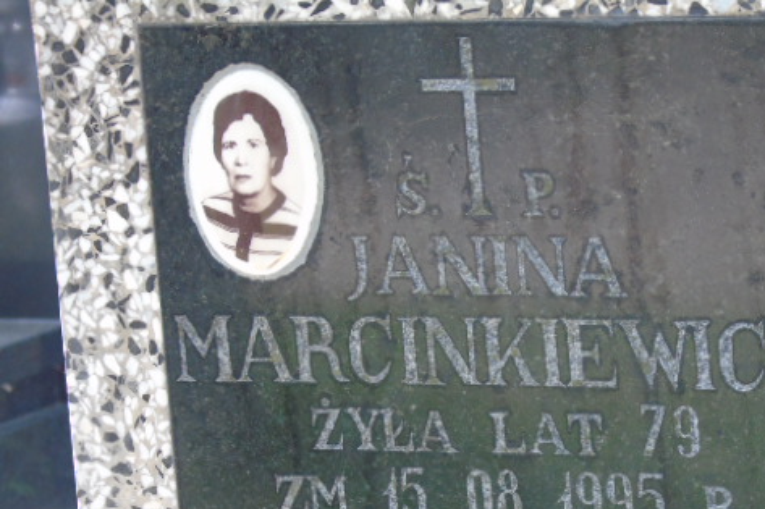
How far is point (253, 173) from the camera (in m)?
3.484
